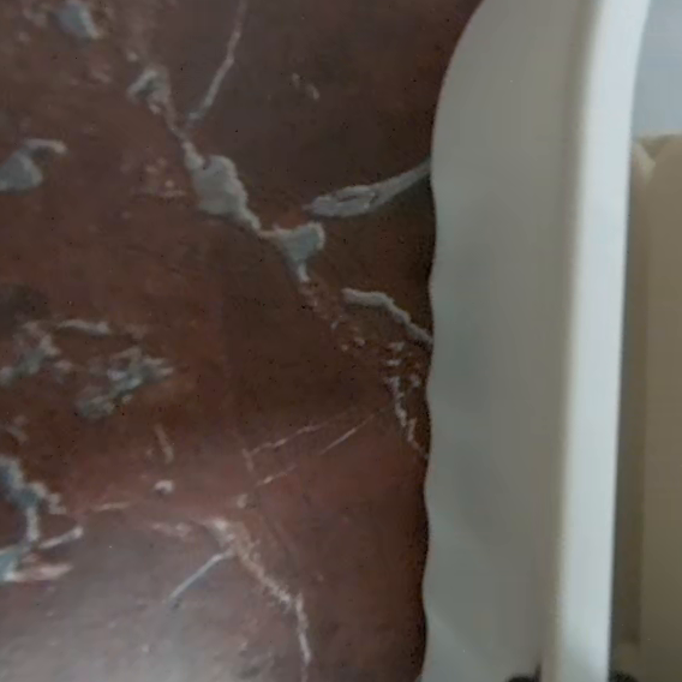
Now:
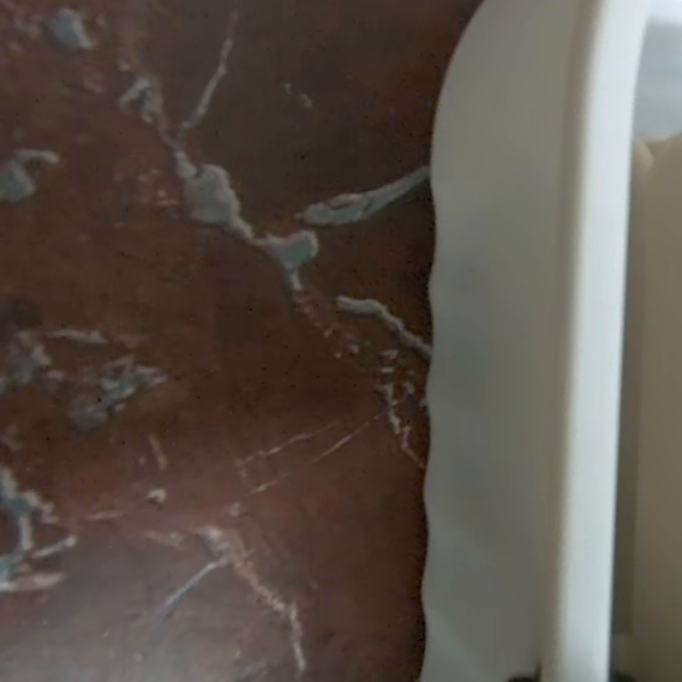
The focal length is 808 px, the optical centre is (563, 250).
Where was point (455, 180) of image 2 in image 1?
[456, 174]
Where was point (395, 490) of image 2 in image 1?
[401, 483]
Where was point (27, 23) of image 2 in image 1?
[34, 12]
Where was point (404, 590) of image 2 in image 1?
[409, 582]
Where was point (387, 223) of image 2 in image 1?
[394, 216]
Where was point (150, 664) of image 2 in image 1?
[157, 655]
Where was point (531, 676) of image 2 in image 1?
on the gripper
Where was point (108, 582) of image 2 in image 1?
[115, 573]
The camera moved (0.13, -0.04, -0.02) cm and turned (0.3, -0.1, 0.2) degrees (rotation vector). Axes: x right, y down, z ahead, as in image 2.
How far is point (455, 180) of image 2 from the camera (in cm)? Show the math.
Same point in image 1: (456, 174)
Lens distortion: small
Without the rotation = (456, 174) rotated by (-0.3, 0.1, -0.2) degrees = (457, 179)
Disparity in x = 457 − 455 = 2 px, too small to triangulate
Estimated depth ≈ 12.7 cm
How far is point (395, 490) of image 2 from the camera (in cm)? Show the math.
Same point in image 1: (401, 483)
Lens distortion: small, but non-square pixels can throw off triangulation
Estimated depth ≈ 13.9 cm
